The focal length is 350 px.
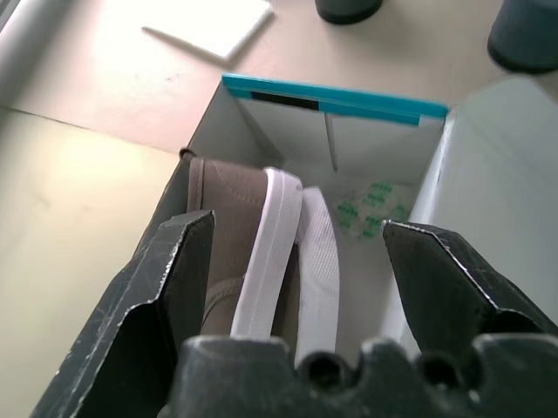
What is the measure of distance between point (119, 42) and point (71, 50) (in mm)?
65

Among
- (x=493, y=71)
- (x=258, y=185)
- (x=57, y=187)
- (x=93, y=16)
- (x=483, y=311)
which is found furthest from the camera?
(x=93, y=16)

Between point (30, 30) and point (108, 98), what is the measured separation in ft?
0.62

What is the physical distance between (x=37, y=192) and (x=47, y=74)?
159mm

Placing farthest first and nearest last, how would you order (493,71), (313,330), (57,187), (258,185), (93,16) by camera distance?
(93,16) → (57,187) → (493,71) → (258,185) → (313,330)

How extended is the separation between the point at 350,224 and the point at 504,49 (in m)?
0.19

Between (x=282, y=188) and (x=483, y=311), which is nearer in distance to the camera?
(x=483, y=311)

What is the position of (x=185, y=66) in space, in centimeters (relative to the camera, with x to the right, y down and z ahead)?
(-9.5, -15.0, 36.1)

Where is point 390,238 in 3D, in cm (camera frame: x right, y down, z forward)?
(3.3, 0.9, 10.1)

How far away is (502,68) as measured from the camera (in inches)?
11.07

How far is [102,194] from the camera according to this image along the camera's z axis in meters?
0.32

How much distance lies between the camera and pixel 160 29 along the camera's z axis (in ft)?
1.26

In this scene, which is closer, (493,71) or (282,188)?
(282,188)

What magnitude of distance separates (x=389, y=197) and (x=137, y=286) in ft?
0.72

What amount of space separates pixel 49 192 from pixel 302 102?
0.28 m

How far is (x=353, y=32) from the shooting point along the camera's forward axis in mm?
326

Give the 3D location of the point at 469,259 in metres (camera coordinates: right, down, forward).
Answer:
(0.039, 0.010, 0.069)

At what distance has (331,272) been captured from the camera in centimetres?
16.8

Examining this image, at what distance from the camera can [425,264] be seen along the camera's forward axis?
0.258 ft

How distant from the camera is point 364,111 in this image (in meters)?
0.18

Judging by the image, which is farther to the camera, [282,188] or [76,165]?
[76,165]

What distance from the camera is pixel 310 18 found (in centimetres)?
34.6

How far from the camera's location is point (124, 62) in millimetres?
385
